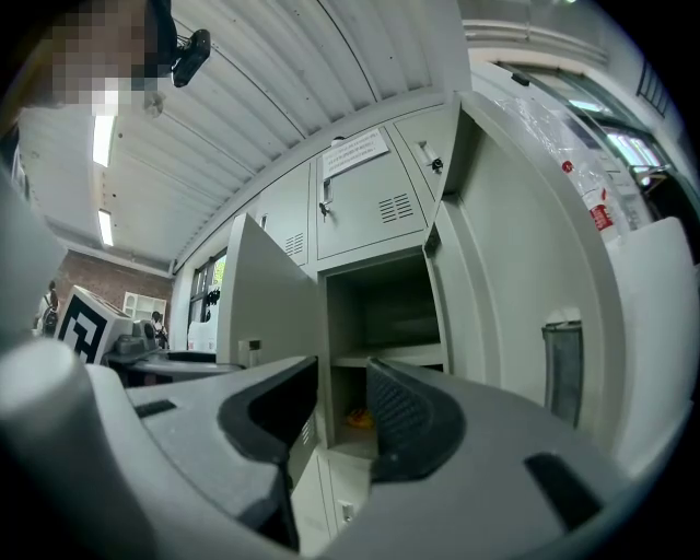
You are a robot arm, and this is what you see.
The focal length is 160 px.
[INFO] pixel (408, 193) camera depth (centimeters): 32.9
[INFO] distance from camera to pixel (339, 216) (centimeters): 40.6
[INFO] depth to pixel (220, 240) (centimeters): 213.8
[INFO] pixel (479, 178) distance from lens (centimeters): 9.9
[INFO] camera range to pixel (412, 254) (centimeters): 32.0
